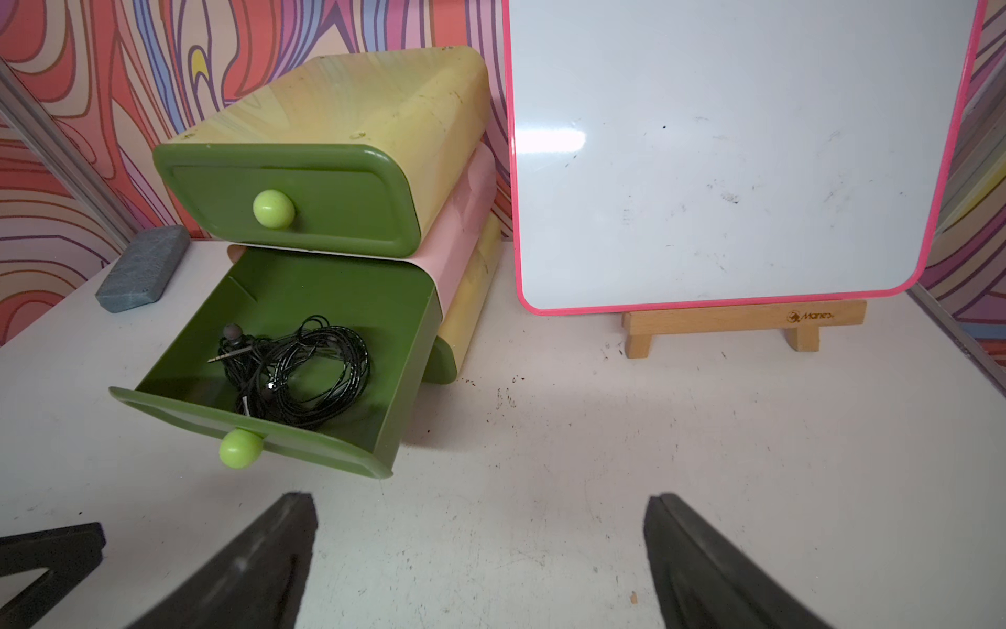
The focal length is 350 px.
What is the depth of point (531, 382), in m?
0.352
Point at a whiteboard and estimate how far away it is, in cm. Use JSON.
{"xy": [728, 136], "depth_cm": 29.0}
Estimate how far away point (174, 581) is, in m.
0.269
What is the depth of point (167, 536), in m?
0.291
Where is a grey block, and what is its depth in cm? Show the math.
Pixel: (138, 278)
Endpoints: (116, 312), (173, 225)
Span in pixels = √((173 − 116)² + (312 − 225)²) = 104 px
True span ≈ 15.9 cm
Depth = focal length × true span ÷ span in pixels = 350 × 15.9 ÷ 104 = 53.5 cm
